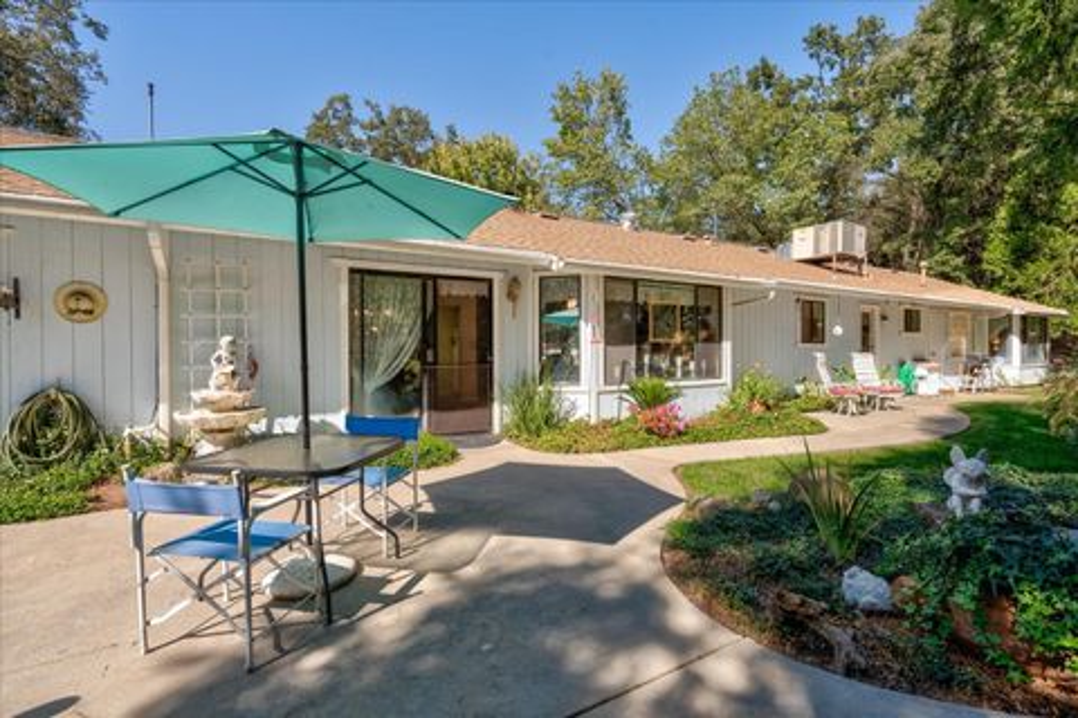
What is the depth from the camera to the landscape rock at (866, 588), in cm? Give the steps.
Opposite edges: (840, 579), (893, 603)
Real size across the view ≈ 31.8 cm
Size in pixels = √((893 - 840)² + (603 - 579)²) = 58 px
Focal length ≈ 570 px
Distance = focal length × real size / size in pixels = 570 × 31.8 / 58 = 312.5 cm
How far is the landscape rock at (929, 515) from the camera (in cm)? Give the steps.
Opposite edges: (917, 502), (942, 524)
Real size across the view ≈ 24.8 cm
Size in pixels = √((942 - 917)² + (524 - 502)²) = 33 px
Distance = focal length × real size / size in pixels = 570 × 24.8 / 33 = 428.4 cm
